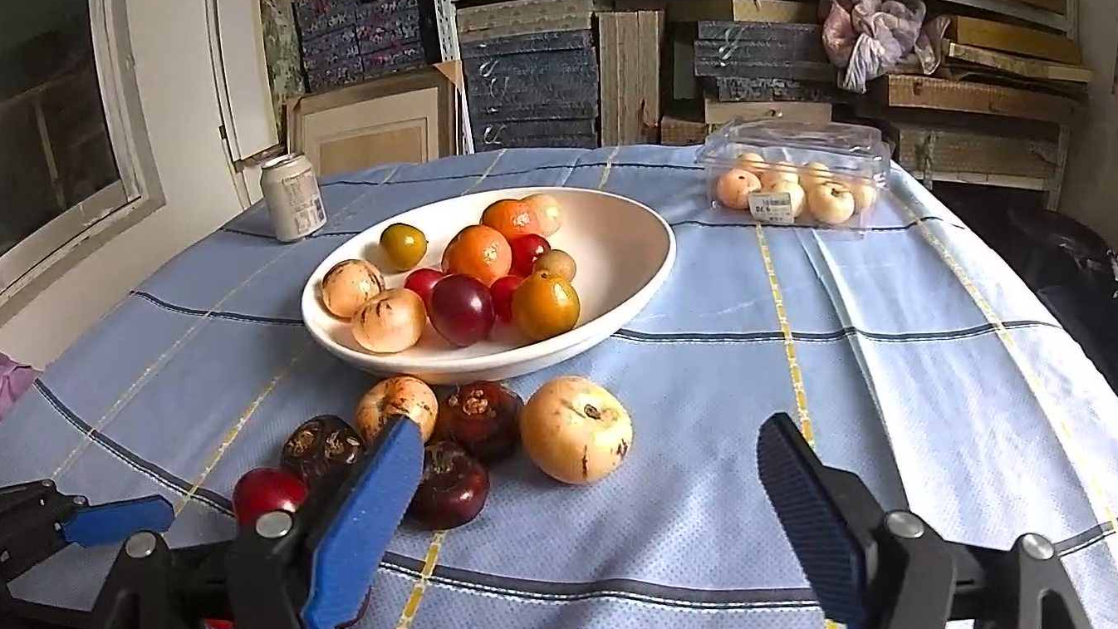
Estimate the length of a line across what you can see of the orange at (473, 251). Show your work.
True size ≈ 4.3 cm
Edges: (449, 243), (511, 264)
Apparent size = √((511 - 449)² + (264 - 243)²) = 65 px
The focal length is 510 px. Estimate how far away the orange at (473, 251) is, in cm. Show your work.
Depth = focal length · true size / apparent size = 510 · 4.3 / 65 = 33.7 cm
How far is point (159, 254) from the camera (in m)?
1.056
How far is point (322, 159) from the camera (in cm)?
143.0
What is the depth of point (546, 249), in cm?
35.6
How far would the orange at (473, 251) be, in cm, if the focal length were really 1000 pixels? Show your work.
Depth = focal length · true size / apparent size = 1000 · 4.3 / 65 = 66.2 cm
